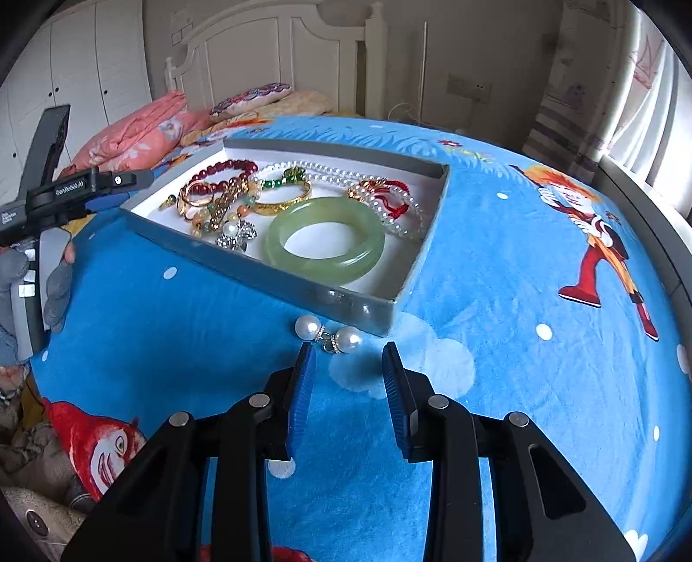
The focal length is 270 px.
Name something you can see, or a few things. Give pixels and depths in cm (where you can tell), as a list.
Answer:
- jade bangle (325, 244)
- tray (303, 285): 13.1 cm

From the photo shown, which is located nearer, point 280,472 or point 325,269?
point 280,472

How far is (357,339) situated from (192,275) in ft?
0.425

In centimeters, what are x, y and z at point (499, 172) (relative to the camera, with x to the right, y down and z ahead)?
(19.9, -14.3, 28.8)

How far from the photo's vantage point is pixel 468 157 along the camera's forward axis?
0.311 meters

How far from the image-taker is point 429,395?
80 mm

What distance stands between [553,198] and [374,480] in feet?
1.167

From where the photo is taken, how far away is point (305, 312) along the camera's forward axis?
0.149m

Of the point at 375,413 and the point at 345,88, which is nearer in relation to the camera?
the point at 375,413

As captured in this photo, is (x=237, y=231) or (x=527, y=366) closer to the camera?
(x=527, y=366)

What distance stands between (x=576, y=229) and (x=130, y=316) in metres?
0.423

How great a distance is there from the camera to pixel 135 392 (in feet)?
0.362

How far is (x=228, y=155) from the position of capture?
0.305 meters

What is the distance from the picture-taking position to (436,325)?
14.1cm

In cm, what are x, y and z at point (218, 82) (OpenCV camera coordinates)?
(-73.9, -115.4, 110.7)

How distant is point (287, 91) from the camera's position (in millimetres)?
917

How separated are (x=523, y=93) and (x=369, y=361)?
1.152m

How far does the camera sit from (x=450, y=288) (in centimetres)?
15.9
